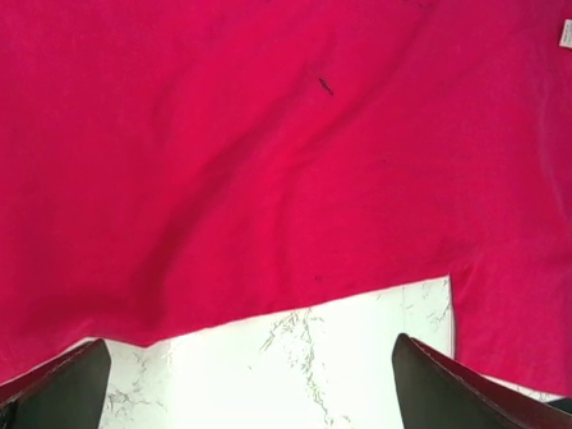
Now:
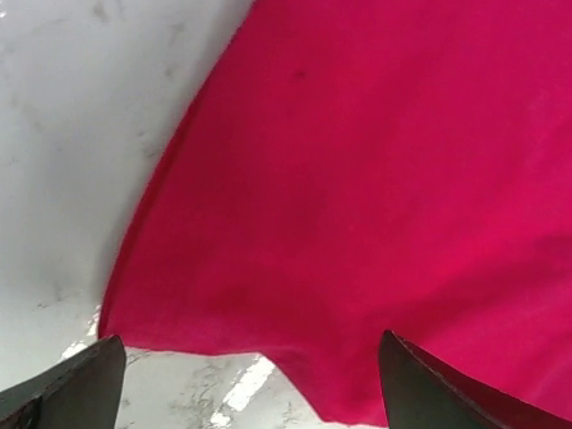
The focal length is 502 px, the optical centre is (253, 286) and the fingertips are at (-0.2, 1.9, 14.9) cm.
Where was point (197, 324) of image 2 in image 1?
[25, 345]
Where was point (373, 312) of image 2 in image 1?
[129, 273]
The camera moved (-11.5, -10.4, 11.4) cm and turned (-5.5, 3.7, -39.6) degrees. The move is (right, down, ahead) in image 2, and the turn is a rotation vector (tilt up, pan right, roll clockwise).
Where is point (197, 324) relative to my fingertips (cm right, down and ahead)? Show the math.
Match in image 1: (25, 345)
Lens distortion: small
With the camera's turn undone = (25, 345) rotated by (5.5, -3.7, 39.6) degrees = (17, 125)
Shift in y = 125 - 324 = -199 px
Pixels from centre = 125 - 286 = -161 px
Depth = (focal length · move down - pixels from centre · move ahead) / shift = (502 · (-10.4) - (-161) · 11.4) / (-199) = (-5220.8 - (-1835.4)) / (-199) = -3385.4 / (-199) = 17.0 cm
Right of the camera = (x - centre x) · depth / focal length = (197 - 253) · 17.0 / 502 = -1.9 cm
Down from the camera = (y - centre y) · depth / focal length = (324 - 286) · 17.0 / 502 = 1.3 cm
Offset = (right, down, depth) - fingertips = (-1.9, 1.3, 17.0) - (-0.2, 1.9, 14.9) = (-1.7, -0.6, 2.1) cm
Would closing now pinch that exact spot? no
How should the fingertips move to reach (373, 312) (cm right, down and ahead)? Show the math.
Match in image 1: (129, 273)
Lens distortion: small
With the camera's turn undone = (129, 273) rotated by (5.5, -3.7, 39.6) degrees = (149, 138)
Shift in x = 149 - 373 = -224 px
Pixels from centre = 149 - 253 = -104 px
Depth = (focal length · move right - pixels from centre · move ahead) / shift = (502 · (-11.5) - (-104) · 11.4) / (-224) = (-5773 - (-1185.6)) / (-224) = -4587.4 / (-224) = 20.5 cm
Right of the camera = (x - centre x) · depth / focal length = (373 - 253) · 20.5 / 502 = 4.9 cm
Down from the camera = (y - centre y) · depth / focal length = (312 - 286) · 20.5 / 502 = 1.1 cm
Offset = (right, down, depth) - fingertips = (4.9, 1.1, 20.5) - (-0.2, 1.9, 14.9) = (5.1, -0.8, 5.6) cm
Would closing now pinch that exact spot? no
